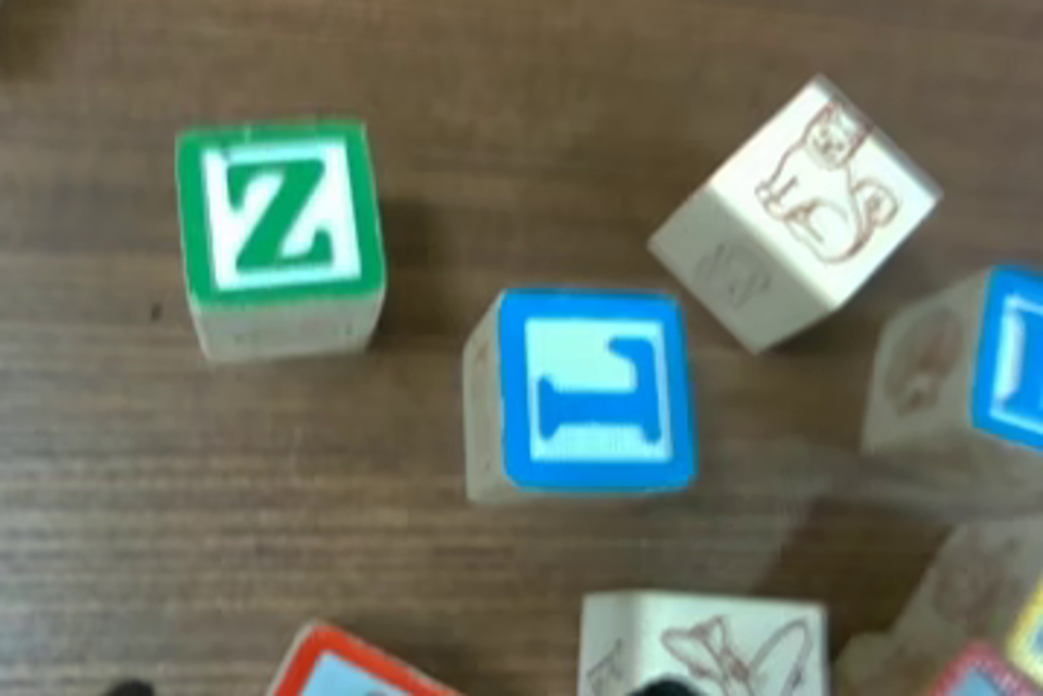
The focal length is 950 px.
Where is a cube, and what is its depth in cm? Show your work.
Location: (793, 222)
Edge pixels: (708, 309), (883, 134)
Span in pixels = sqrt((883 - 708)**2 + (309 - 134)**2) = 247 px
Actual span ~ 4.2 cm
Distance = focal length * actual span / span in pixels = 950 * 4.2 / 247 = 16.2 cm
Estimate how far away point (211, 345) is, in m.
0.162
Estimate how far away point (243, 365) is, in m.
0.173
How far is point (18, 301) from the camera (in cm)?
17.2
